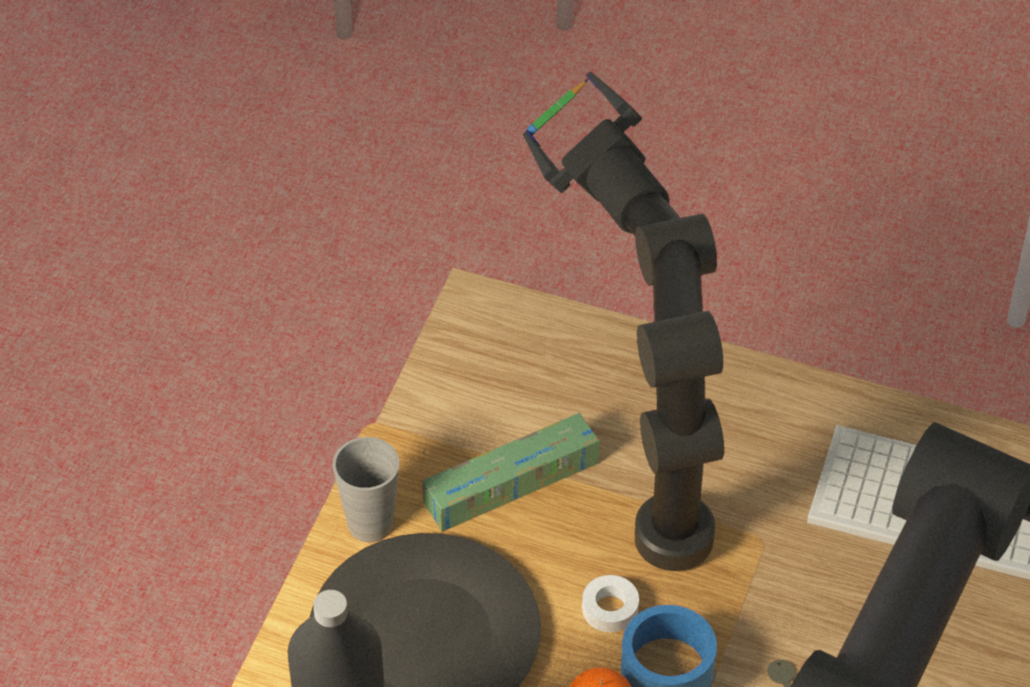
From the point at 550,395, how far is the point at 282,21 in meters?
1.826

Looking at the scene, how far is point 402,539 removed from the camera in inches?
112.05

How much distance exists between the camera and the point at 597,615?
2.780m

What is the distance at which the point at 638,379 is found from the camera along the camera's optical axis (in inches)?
118.22

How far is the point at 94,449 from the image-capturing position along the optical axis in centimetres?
406.5

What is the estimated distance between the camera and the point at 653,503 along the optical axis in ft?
9.205

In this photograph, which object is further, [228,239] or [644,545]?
[228,239]

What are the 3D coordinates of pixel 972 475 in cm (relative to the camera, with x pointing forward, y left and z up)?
(232.9, -39.6, -11.4)

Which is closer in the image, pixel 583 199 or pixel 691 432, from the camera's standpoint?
pixel 691 432

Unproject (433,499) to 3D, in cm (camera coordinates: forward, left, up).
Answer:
(285.1, 8.7, -16.5)

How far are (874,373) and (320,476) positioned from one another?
869mm

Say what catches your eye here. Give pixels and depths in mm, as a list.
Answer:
- pencil (555, 108): 2985 mm
- cup (367, 487): 2866 mm

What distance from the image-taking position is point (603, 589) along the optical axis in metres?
2.806

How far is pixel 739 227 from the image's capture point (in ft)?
14.263

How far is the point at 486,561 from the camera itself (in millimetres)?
2830

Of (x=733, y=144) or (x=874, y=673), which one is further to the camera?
(x=733, y=144)

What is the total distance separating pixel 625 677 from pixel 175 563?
1.342 m

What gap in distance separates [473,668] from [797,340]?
5.104ft
